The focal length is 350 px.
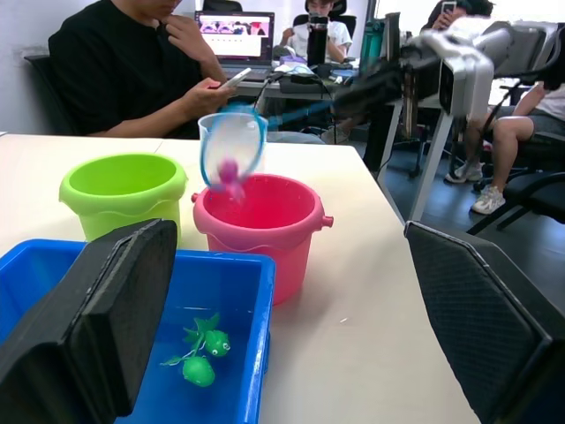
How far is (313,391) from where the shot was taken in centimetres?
26.0

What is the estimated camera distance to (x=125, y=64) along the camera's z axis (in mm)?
888

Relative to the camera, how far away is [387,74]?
1.090 ft

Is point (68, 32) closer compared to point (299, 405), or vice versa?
point (299, 405)

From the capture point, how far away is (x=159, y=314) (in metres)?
0.084

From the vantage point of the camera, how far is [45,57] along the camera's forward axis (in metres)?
0.846

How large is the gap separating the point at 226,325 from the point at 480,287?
0.834ft

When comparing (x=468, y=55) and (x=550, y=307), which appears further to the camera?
(x=468, y=55)

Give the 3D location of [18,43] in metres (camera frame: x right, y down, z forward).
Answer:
(-0.592, -0.379, 0.778)

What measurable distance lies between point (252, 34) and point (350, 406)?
1398 millimetres

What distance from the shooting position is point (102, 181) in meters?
0.391

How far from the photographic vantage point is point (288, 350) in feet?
0.954

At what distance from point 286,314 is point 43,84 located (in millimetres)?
890

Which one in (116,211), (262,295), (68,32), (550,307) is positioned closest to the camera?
(550,307)

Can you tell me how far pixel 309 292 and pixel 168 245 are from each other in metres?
0.283

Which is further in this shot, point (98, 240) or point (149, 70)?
point (149, 70)

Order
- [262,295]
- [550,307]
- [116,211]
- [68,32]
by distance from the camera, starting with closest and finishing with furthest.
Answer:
[550,307]
[262,295]
[116,211]
[68,32]

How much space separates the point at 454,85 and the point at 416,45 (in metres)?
0.087

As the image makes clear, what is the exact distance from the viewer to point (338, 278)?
1.248 feet

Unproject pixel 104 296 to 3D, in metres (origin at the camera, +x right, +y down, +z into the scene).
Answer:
(-0.030, 0.015, 0.059)

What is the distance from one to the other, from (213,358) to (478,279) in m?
0.242

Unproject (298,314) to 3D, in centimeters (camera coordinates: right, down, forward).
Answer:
(1.9, 9.9, 33.0)

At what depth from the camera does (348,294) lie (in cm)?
35.9
